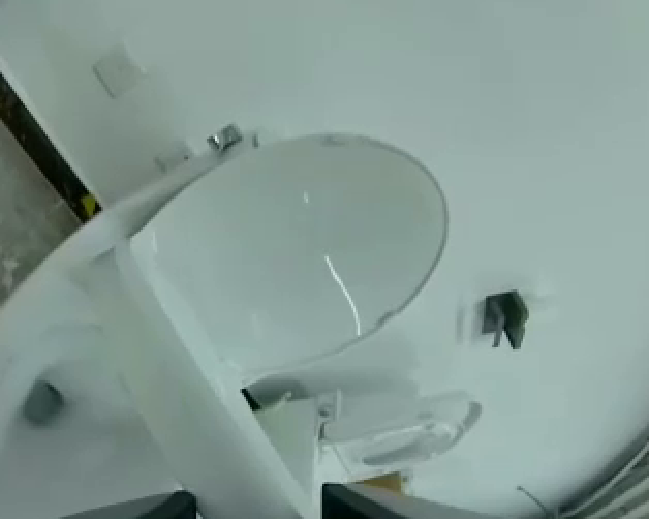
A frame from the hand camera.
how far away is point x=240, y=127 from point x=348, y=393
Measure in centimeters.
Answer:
101.1
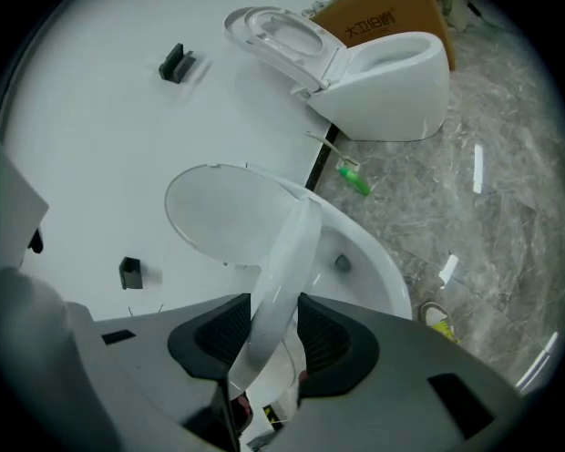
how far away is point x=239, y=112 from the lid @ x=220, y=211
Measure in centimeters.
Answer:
55.1
